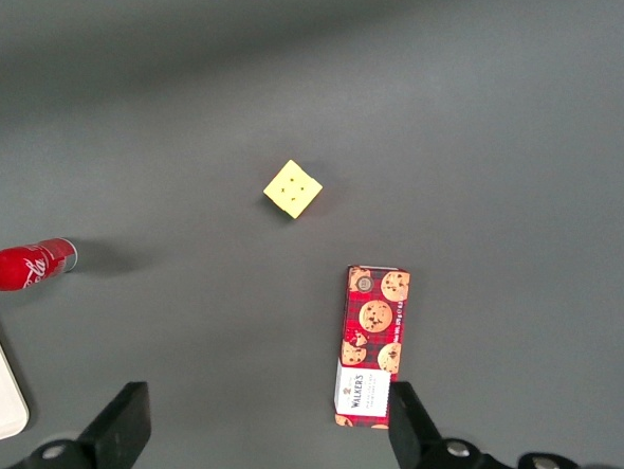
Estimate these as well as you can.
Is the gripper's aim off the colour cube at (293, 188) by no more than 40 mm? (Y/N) N
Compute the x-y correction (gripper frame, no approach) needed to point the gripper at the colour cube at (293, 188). right 12 mm, up 83 mm
